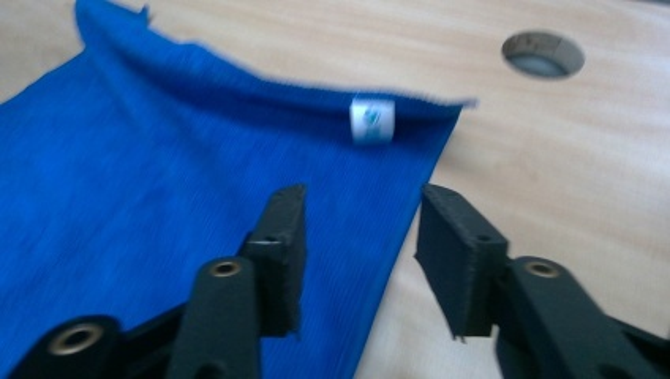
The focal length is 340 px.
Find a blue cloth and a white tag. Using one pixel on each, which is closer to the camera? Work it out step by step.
Blue cloth: at (154, 141), depth: about 20.5 cm
White tag: at (373, 112), depth: about 17.3 cm
Compare the depths: 17.3 < 20.5
Closer: white tag
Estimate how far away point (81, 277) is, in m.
0.164
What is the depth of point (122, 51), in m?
0.235
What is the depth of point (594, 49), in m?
0.221
